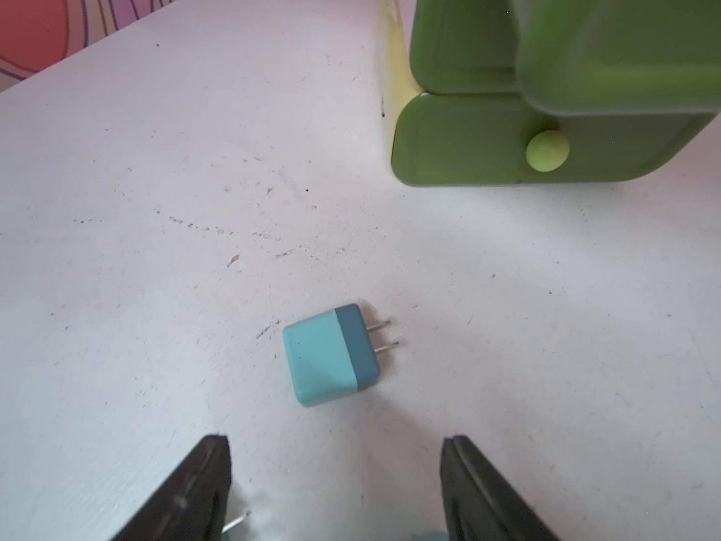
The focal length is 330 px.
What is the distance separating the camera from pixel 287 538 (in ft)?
0.508

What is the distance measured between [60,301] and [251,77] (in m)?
0.245

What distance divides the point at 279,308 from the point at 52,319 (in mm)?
146

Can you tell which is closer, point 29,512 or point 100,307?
point 29,512

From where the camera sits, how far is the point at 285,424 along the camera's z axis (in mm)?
178

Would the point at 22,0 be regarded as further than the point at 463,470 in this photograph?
Yes

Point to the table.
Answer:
[93,281]

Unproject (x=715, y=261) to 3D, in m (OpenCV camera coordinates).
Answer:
(0.242, -0.006, 0.237)

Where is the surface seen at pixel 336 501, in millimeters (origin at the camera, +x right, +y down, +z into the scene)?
(-13, 108, 163)

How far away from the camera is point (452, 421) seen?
183 millimetres

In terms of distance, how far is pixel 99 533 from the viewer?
0.497 ft

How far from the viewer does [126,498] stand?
15.8cm

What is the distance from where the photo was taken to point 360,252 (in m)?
0.229

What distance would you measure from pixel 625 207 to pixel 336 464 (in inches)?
10.50

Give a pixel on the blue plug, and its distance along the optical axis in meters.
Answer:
(330, 355), 0.174 meters

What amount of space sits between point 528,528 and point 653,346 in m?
0.204

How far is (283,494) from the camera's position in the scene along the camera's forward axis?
0.163 m

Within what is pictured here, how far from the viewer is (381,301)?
8.38 inches

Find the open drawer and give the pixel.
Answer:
(672,55)

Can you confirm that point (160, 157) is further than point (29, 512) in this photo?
Yes
